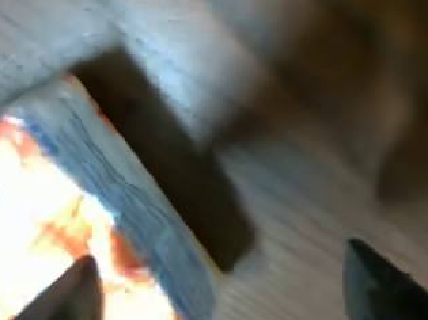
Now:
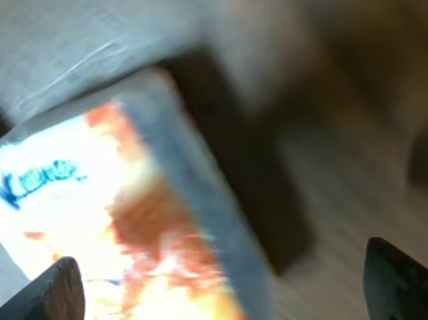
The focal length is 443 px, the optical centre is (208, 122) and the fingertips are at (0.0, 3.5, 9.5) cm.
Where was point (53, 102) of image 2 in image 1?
out of view
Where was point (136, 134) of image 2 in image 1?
[37, 148]
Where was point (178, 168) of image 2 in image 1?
[89, 177]
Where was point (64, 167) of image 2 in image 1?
out of view
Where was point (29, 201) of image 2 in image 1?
out of view
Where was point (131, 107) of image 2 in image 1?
[27, 121]
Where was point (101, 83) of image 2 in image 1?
[19, 92]
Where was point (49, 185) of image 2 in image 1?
out of view
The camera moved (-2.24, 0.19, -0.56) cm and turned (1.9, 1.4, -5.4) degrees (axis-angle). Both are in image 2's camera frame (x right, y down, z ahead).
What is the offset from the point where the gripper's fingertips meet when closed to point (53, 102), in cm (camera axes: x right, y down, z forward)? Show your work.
Match in image 1: out of view, so can't triangulate
Depth ≈ 12.6 cm
Right of the camera = (x − centre x) × depth ÷ focal length = (53 − 208) × 12.6 ÷ 443 = -4.4 cm
Down from the camera = (y − centre y) × depth ÷ focal length = (102 − 122) × 12.6 ÷ 443 = -0.6 cm
From the fingertips = (right, down, depth) − fingertips = (-4.4, -0.6, 12.6) − (0.0, 3.5, 9.5) = (-4.4, -4.1, 3.1) cm
If I closed now, would that point be between the fingertips? no
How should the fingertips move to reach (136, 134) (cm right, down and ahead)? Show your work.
Match in image 1: (37, 148)
Lens distortion: small
Corrected for the turn = (37, 148) rotated by (-1.9, -1.4, 5.4) degrees = (22, 146)
Shift in x = 22 − 136 = -114 px
Pixels from centre = 22 − 208 = -186 px
Depth = (focal length × move right − pixels from centre × move ahead) ÷ shift = (443 × (-2.24) − (-186) × (-0.56)) ÷ (-114) = (-992.32 − 104.16) ÷ (-114) = -1096.48 ÷ (-114) = 9.6 cm
Right of the camera = (x − centre x) × depth ÷ focal length = (136 − 208) × 9.6 ÷ 443 = -1.6 cm
Down from the camera = (y − centre y) × depth ÷ focal length = (134 − 122) × 9.6 ÷ 443 = 0.3 cm
From the fingertips = (right, down, depth) − fingertips = (-1.6, 0.3, 9.6) − (0.0, 3.5, 9.5) = (-1.6, -3.2, 0.1) cm
If I closed now, would that point be between the fingertips? no
